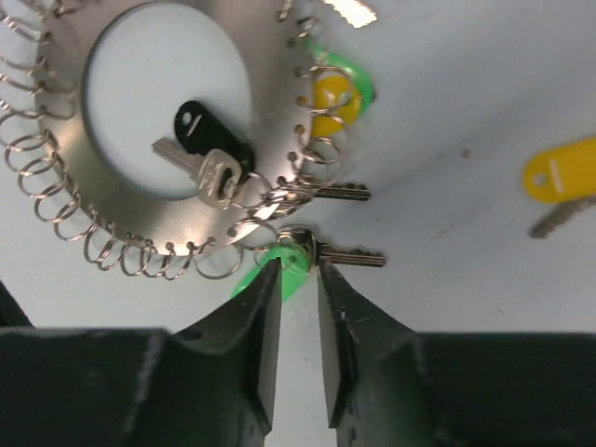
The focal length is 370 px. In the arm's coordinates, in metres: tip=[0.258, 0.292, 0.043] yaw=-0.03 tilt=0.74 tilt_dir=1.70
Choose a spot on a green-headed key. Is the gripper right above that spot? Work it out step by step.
Green-headed key: pixel (291, 270)
Where the gripper would land: (306, 254)
Error right in the image: about -0.008 m
Error up in the image: about -0.009 m
Image right, in the arm's axes = (cos(yaw), sin(yaw)) = (cos(-0.03), sin(-0.03)) = (1.000, -0.030)
Image up, in the arm's axes = (-sin(yaw), cos(yaw)) = (0.030, 1.000)
Move = error right * image right + error up * image up = -0.008 * (1.000, -0.030) + (-0.009) * (0.030, 1.000) = (-0.008, -0.009) m
Target = tip + move = (0.258, 0.292) + (-0.008, -0.009) = (0.250, 0.283) m
Distance to move = sqrt((-0.008)^2 + (-0.009)^2) = 0.012 m
Lined up (within 0.02 m)? 0.012 < 0.02, so yes
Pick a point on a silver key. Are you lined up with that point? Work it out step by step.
Silver key: pixel (211, 155)
Where the gripper would land: (306, 254)
Error right in the image: about -0.043 m
Error up in the image: about 0.046 m
Image right, in the arm's axes = (cos(yaw), sin(yaw)) = (cos(-0.03), sin(-0.03)) = (1.000, -0.030)
Image up, in the arm's axes = (-sin(yaw), cos(yaw)) = (0.030, 1.000)
Move = error right * image right + error up * image up = -0.043 * (1.000, -0.030) + 0.046 * (0.030, 1.000) = (-0.042, 0.047) m
Target = tip + move = (0.258, 0.292) + (-0.042, 0.047) = (0.216, 0.339) m
Distance to move = sqrt((-0.042)^2 + 0.047^2) = 0.063 m
Lined up (within 0.02 m)? 0.063 >= 0.02, so no
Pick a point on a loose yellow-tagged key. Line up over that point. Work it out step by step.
Loose yellow-tagged key: pixel (559, 170)
Where the gripper would land: (306, 254)
Error right in the image: about 0.107 m
Error up in the image: about 0.038 m
Image right, in the arm's axes = (cos(yaw), sin(yaw)) = (cos(-0.03), sin(-0.03)) = (1.000, -0.030)
Image up, in the arm's axes = (-sin(yaw), cos(yaw)) = (0.030, 1.000)
Move = error right * image right + error up * image up = 0.107 * (1.000, -0.030) + 0.038 * (0.030, 1.000) = (0.108, 0.035) m
Target = tip + move = (0.258, 0.292) + (0.108, 0.035) = (0.366, 0.327) m
Distance to move = sqrt(0.108^2 + 0.035^2) = 0.114 m
Already lined up (within 0.02 m)? 0.114 >= 0.02, so no
